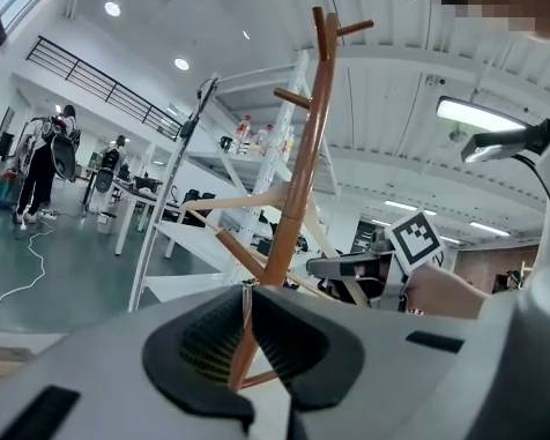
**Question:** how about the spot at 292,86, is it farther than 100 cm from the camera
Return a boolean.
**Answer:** False

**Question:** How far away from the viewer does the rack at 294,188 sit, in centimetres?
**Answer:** About 23.3 cm.

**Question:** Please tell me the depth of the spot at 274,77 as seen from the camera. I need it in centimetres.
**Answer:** About 67.6 cm.

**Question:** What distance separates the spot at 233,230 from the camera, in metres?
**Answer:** About 1.208 m.

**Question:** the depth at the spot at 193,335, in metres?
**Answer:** About 0.063 m.

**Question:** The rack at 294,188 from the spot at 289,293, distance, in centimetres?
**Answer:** About 15.8 cm.

